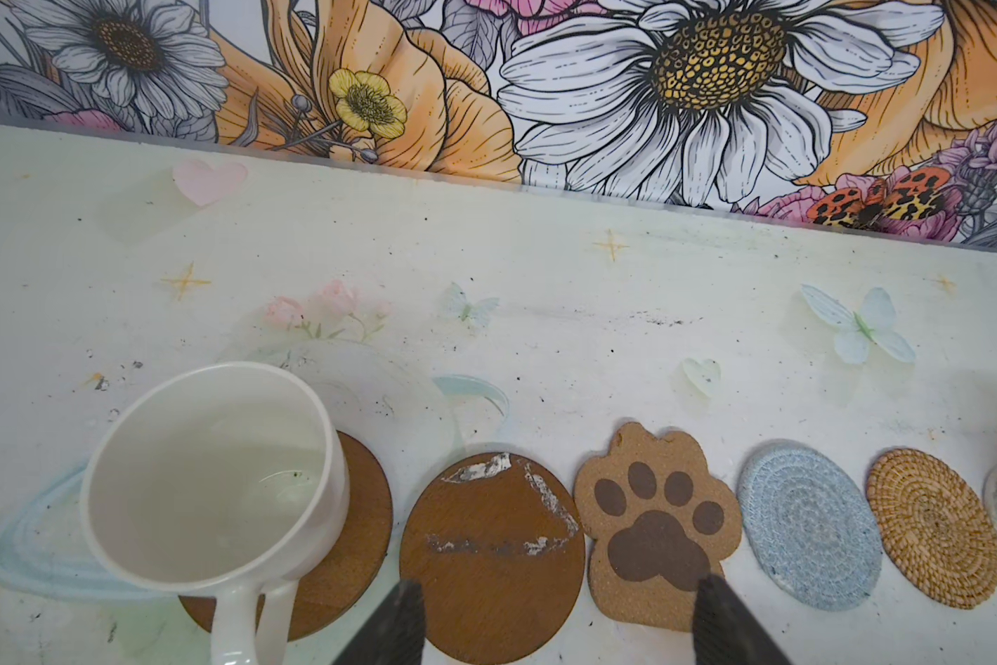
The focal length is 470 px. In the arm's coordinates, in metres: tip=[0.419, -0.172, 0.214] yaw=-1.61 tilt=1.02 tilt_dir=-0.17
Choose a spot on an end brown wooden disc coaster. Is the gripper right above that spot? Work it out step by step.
End brown wooden disc coaster: at (337, 583)
Spot straight below the gripper: (493, 630)
Gap right in the image: about -0.085 m
Gap up in the image: about 0.021 m
Image right, in the arm's axes = (cos(yaw), sin(yaw)) = (cos(-1.61), sin(-1.61)) = (-0.039, -0.999)
Image up, in the arm's axes = (-sin(yaw), cos(yaw)) = (0.999, -0.039)
Move = gap right * image right + gap up * image up = -0.085 * (-0.039, -0.999) + 0.021 * (0.999, -0.039) = (0.024, 0.084) m
Target = tip + move = (0.419, -0.172) + (0.024, 0.084) = (0.443, -0.088) m
Length of the move = sqrt(0.024^2 + 0.084^2) = 0.087 m
Lined up (within 0.02 m)? 0.087 >= 0.02, so no
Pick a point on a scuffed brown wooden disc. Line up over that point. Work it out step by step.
Scuffed brown wooden disc: at (492, 541)
Spot straight below the gripper: (493, 630)
Gap right in the image: about -0.005 m
Gap up in the image: about 0.043 m
Image right, in the arm's axes = (cos(yaw), sin(yaw)) = (cos(-1.61), sin(-1.61)) = (-0.039, -0.999)
Image up, in the arm's axes = (-sin(yaw), cos(yaw)) = (0.999, -0.039)
Move = gap right * image right + gap up * image up = -0.005 * (-0.039, -0.999) + 0.043 * (0.999, -0.039) = (0.043, 0.003) m
Target = tip + move = (0.419, -0.172) + (0.043, 0.003) = (0.462, -0.169) m
Length of the move = sqrt(0.043^2 + 0.003^2) = 0.043 m
Lined up already (within 0.02 m)? 0.043 >= 0.02, so no
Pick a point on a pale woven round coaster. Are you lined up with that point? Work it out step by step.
Pale woven round coaster: at (937, 533)
Spot straight below the gripper: (493, 630)
Gap right in the image: about 0.327 m
Gap up in the image: about 0.060 m
Image right, in the arm's axes = (cos(yaw), sin(yaw)) = (cos(-1.61), sin(-1.61)) = (-0.039, -0.999)
Image up, in the arm's axes = (-sin(yaw), cos(yaw)) = (0.999, -0.039)
Move = gap right * image right + gap up * image up = 0.327 * (-0.039, -0.999) + 0.060 * (0.999, -0.039) = (0.047, -0.329) m
Target = tip + move = (0.419, -0.172) + (0.047, -0.329) = (0.466, -0.501) m
Length of the move = sqrt(0.047^2 + (-0.329)^2) = 0.332 m
Lined up (within 0.02 m)? 0.332 >= 0.02, so no
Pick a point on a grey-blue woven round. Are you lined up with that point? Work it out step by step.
Grey-blue woven round: at (811, 524)
Spot straight below the gripper: (493, 630)
Gap right in the image: about 0.219 m
Gap up in the image: about 0.062 m
Image right, in the arm's axes = (cos(yaw), sin(yaw)) = (cos(-1.61), sin(-1.61)) = (-0.039, -0.999)
Image up, in the arm's axes = (-sin(yaw), cos(yaw)) = (0.999, -0.039)
Move = gap right * image right + gap up * image up = 0.219 * (-0.039, -0.999) + 0.062 * (0.999, -0.039) = (0.053, -0.221) m
Target = tip + move = (0.419, -0.172) + (0.053, -0.221) = (0.472, -0.393) m
Length of the move = sqrt(0.053^2 + (-0.221)^2) = 0.227 m
Lined up (within 0.02 m)? 0.227 >= 0.02, so no
